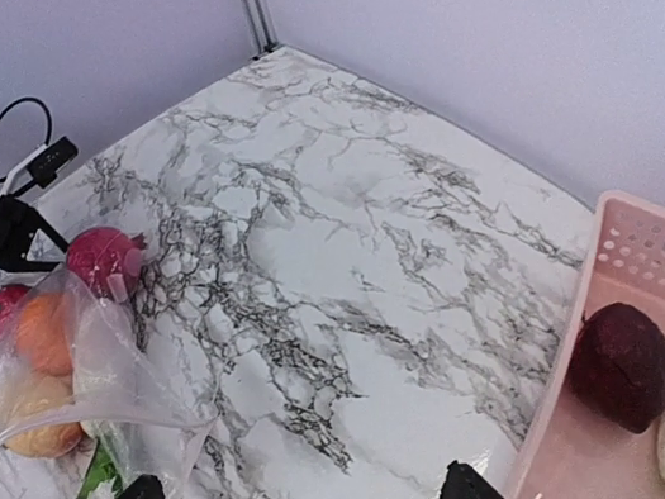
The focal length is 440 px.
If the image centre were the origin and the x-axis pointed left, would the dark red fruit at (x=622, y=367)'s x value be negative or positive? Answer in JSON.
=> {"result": "negative"}
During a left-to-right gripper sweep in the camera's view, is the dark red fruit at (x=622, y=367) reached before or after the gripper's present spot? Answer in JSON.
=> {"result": "after"}
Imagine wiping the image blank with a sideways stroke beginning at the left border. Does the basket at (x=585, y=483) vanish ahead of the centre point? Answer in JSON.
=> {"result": "no"}
